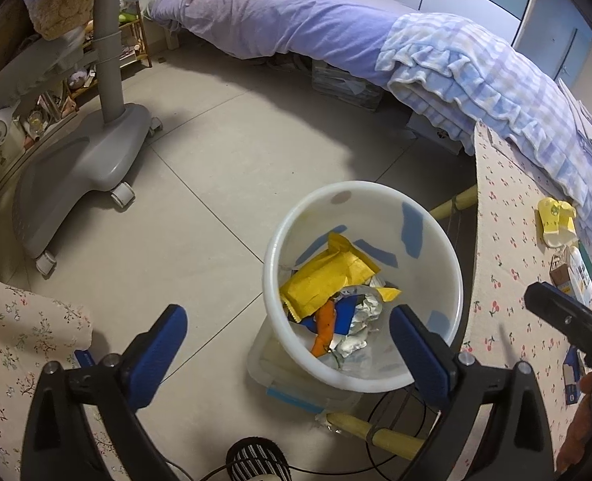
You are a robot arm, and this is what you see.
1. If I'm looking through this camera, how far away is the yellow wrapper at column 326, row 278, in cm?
30 centimetres.
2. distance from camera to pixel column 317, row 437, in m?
0.36 metres.
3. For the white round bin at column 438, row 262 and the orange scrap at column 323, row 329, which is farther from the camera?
The orange scrap.
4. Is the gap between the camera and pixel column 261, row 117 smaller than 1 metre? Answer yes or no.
Yes.
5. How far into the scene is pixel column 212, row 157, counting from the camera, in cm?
63 centimetres.
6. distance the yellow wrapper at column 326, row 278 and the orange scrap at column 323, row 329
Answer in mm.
61 millimetres.
